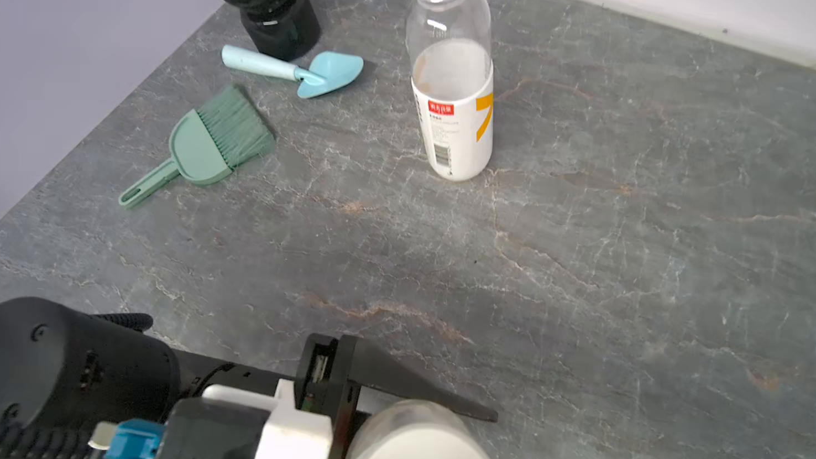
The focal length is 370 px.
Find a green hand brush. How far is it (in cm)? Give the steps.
Pixel: (219, 134)
Opposite edges: (119, 203), (257, 112)
Span in the image = sqrt((257 - 119)**2 + (203 - 112)**2) = 165 px
Real span ~ 19.5 cm
Depth = focal length * real span / span in the image = 370 * 19.5 / 165 = 43.7 cm
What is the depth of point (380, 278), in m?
0.361
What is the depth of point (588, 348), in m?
0.308
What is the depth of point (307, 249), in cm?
38.7
